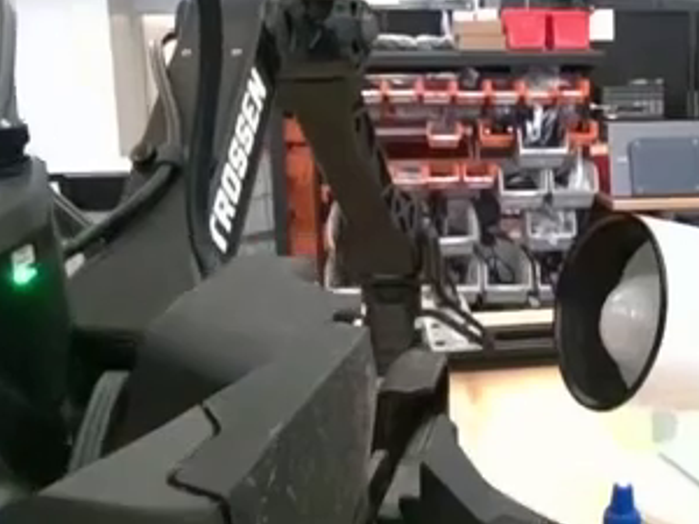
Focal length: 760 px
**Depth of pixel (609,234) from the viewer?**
Estimated at 43.1 cm.

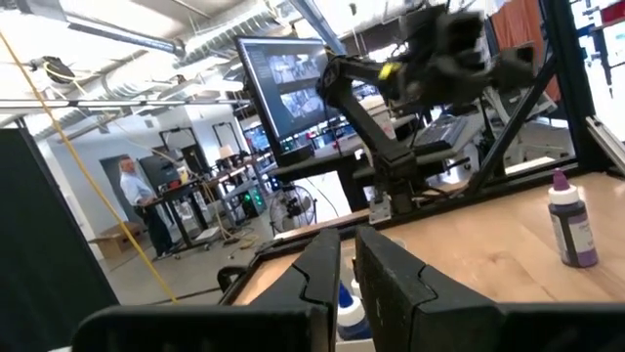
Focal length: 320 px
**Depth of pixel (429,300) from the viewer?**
Estimated at 5.9 cm.

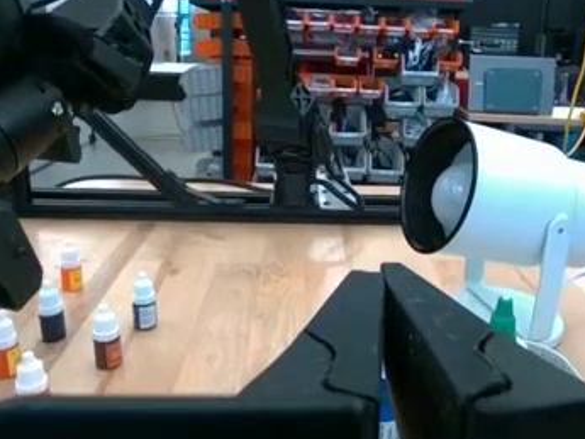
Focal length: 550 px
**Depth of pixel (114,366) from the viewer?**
Estimated at 42.4 cm.

